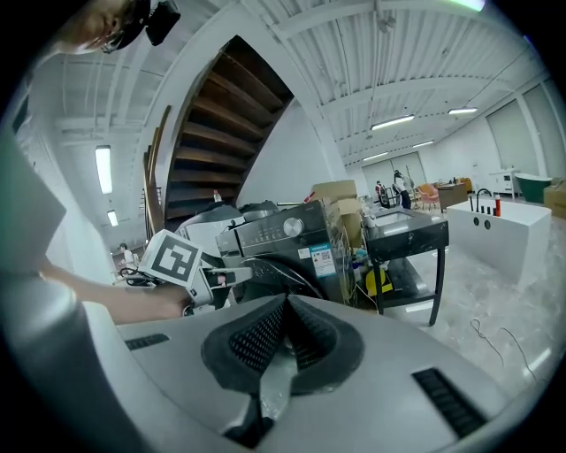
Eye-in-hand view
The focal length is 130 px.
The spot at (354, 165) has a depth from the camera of 4.96m.
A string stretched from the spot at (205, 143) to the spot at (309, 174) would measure 1.48m.
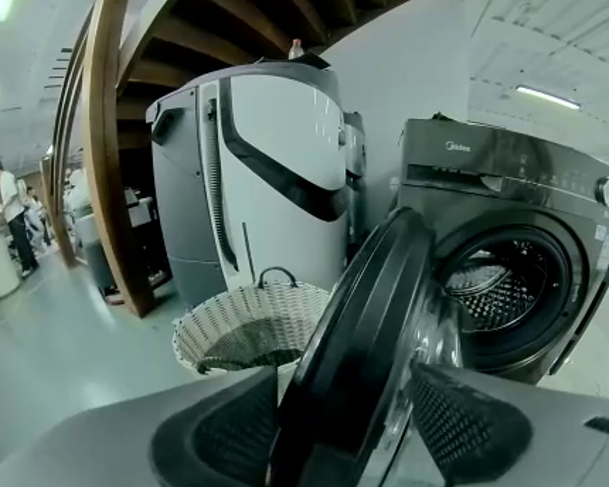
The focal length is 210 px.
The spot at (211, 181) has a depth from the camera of 0.62m.
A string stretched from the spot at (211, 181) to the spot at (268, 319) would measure 0.46m.
